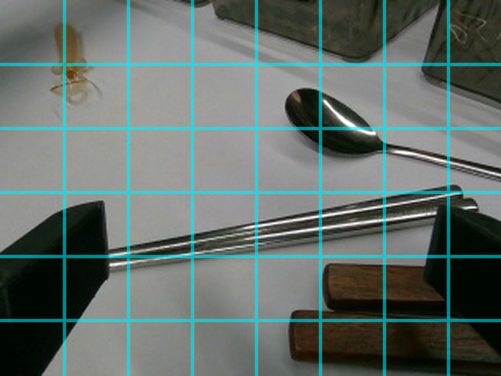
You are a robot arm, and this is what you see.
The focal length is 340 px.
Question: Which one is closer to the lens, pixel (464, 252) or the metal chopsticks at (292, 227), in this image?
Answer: Pixel (464, 252)

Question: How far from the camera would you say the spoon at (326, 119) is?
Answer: 168 millimeters

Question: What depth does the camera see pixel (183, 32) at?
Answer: 286 millimeters

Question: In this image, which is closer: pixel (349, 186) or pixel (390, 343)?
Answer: Pixel (390, 343)

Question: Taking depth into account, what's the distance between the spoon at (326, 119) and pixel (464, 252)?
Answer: 102 millimeters

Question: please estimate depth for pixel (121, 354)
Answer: 124 millimeters

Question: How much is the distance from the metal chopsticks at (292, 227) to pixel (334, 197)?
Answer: 25 millimeters

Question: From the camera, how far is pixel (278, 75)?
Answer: 221 millimeters

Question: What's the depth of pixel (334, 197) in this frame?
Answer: 155 millimeters

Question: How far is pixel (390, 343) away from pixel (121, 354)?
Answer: 94 millimeters

